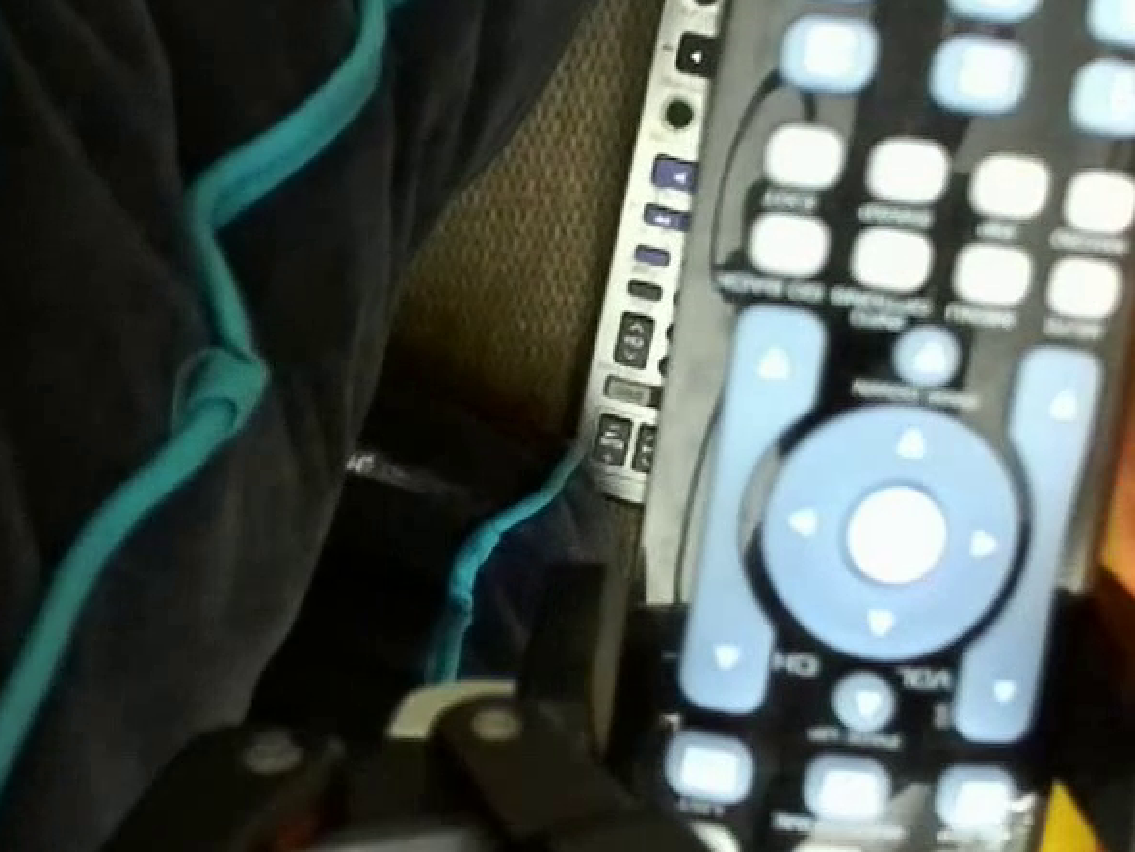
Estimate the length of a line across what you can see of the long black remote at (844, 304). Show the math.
Actual size: about 4.8 cm
Edges: (684, 272), (1134, 363)
Size in the image = sqrt((1134 - 684)^2 + (363 - 272)^2) = 459 px
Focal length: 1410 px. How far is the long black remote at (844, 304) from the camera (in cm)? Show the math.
Distance = focal length * actual size / size in the image = 1410 * 4.8 / 459 = 14.7 cm
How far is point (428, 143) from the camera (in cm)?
22.6
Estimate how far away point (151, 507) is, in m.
0.141
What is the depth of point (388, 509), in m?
0.301
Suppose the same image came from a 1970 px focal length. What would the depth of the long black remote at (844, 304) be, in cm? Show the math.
Distance = focal length * actual size / size in the image = 1970 * 4.8 / 459 = 20.6 cm
